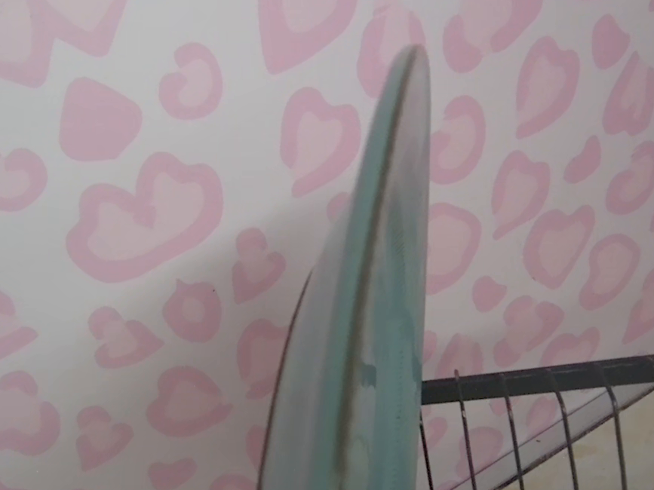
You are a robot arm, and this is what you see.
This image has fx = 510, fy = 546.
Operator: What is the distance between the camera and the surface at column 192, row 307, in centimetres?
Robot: 34.5
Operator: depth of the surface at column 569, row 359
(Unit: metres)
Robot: 0.532
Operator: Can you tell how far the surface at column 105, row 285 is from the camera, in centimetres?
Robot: 31.5
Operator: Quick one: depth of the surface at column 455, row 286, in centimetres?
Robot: 43.7
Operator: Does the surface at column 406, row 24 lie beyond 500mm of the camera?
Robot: No
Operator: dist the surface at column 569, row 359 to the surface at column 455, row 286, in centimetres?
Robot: 18.1
